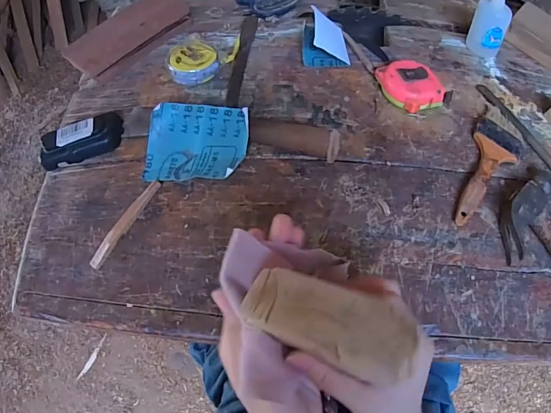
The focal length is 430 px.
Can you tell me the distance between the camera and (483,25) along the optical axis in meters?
0.486

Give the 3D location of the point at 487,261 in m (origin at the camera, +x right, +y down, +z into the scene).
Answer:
(0.214, 0.048, 0.389)

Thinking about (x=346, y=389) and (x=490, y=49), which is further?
(x=490, y=49)

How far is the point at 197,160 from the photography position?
43.4 centimetres

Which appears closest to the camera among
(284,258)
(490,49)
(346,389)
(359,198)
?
(346,389)

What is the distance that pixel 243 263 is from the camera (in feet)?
0.925

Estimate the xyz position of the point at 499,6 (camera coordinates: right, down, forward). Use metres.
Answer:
(0.289, -0.280, 0.462)

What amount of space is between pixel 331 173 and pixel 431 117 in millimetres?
151

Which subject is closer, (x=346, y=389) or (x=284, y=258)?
(x=346, y=389)

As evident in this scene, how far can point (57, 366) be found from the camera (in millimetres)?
1172

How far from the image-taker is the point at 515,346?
349 mm

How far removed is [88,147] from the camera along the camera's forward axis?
449 millimetres

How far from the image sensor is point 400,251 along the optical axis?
396 mm

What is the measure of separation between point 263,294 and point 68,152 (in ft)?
1.078

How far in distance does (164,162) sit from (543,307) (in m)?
0.425

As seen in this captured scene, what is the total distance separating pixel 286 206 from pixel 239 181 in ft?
0.189

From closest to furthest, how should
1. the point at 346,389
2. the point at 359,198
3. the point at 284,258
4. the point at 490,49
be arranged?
the point at 346,389
the point at 284,258
the point at 359,198
the point at 490,49

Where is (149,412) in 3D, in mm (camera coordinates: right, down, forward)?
(-381, 603, 1116)

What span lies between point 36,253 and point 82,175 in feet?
0.333

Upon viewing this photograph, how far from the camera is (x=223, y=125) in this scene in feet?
1.431

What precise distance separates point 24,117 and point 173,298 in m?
1.682

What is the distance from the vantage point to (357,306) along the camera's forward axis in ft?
0.745

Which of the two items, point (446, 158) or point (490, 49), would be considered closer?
point (446, 158)
